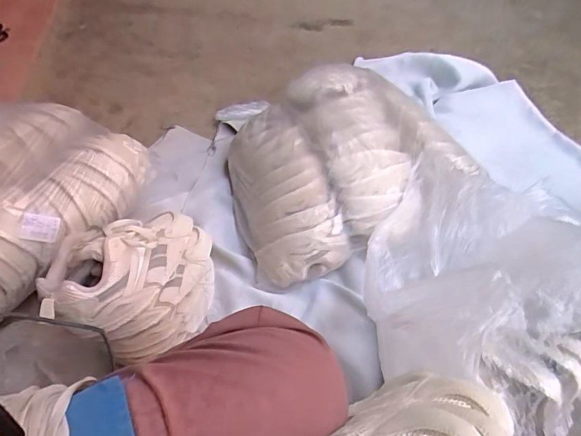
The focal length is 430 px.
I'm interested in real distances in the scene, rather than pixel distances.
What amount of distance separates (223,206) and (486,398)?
0.630m

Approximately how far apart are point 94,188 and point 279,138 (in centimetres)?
34.5

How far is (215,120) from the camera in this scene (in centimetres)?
106.7

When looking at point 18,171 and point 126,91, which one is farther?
point 126,91

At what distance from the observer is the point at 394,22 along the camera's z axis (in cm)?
131.1

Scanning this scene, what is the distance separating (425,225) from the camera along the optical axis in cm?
74.0

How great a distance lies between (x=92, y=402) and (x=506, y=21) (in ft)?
5.131

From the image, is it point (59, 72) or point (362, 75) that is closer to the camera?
point (362, 75)

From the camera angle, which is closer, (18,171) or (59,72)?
(18,171)

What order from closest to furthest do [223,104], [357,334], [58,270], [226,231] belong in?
[58,270] < [357,334] < [226,231] < [223,104]

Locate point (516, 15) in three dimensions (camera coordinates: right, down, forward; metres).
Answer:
(0.722, -0.645, 1.372)

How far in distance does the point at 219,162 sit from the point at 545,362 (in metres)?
0.735

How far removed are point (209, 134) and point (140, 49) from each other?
51.0 cm

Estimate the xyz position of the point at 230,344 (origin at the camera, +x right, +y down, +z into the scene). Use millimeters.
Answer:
(-46, 98, 333)

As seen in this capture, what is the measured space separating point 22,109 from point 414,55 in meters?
0.949

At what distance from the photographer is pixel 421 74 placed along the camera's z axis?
1151 mm

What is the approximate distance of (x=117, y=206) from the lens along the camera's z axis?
0.752m

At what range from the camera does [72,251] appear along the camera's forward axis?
1.727 ft

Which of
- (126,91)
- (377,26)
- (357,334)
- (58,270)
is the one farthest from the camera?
(377,26)

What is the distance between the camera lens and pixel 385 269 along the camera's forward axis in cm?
67.0

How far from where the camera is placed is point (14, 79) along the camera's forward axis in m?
1.201

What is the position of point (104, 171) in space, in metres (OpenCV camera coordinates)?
(-0.318, -0.080, 0.736)

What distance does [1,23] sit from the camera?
1.344 metres
